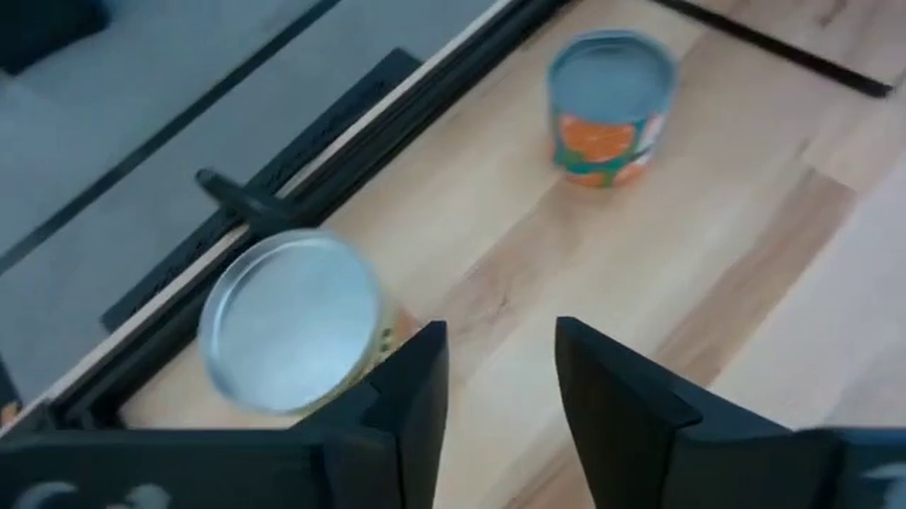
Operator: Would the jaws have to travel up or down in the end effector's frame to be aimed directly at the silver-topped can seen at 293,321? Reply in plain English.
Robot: It's down in the gripper's frame.
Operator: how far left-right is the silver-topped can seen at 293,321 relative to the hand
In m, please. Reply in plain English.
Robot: From here, 0.075 m to the left.
